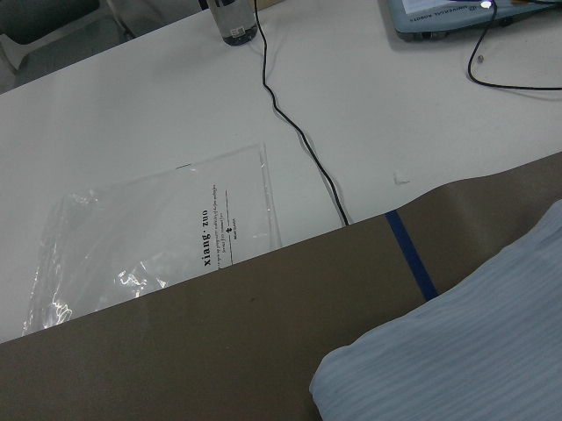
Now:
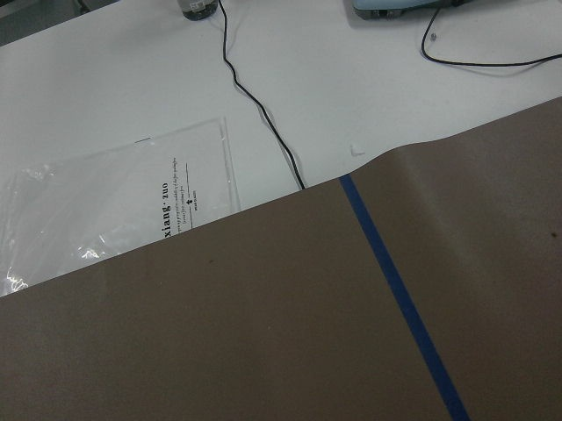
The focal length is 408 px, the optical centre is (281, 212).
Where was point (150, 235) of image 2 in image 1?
[190, 263]
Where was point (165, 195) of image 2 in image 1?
[205, 222]
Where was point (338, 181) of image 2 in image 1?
[385, 217]
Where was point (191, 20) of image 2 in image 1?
[231, 45]
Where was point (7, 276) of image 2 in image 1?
[52, 302]
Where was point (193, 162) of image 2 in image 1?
[233, 189]
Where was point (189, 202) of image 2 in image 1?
[228, 230]
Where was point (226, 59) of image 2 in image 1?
[265, 84]
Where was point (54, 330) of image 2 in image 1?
[97, 365]
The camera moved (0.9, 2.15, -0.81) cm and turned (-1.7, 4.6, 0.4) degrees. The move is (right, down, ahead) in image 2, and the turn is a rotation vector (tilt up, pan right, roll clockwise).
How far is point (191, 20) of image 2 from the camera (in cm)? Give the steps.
Match in image 1: (231, 45)
Lens distortion: small
Corrected for the turn = (231, 45) rotated by (1.7, -4.6, -0.4) degrees = (195, 29)
Parallax in y = 29 − 20 = 9 px, too small to triangulate
Estimated depth ≈ 74.2 cm
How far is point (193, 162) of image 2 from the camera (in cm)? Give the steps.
Match in image 1: (233, 189)
Lens distortion: small
Corrected for the turn = (233, 189) rotated by (1.7, -4.6, -0.4) degrees = (199, 177)
Parallax in y = 177 − 162 = 15 px
Pixels from centre = 177 − 212 = -35 px
Depth = (focal length × move down − pixels from centre × move ahead) / parallax = (408 × 2.15 − (-35) × (-0.81)) / 15 = (877.2 − 28.35) / 15 = 848.85 / 15 = 56.6 cm
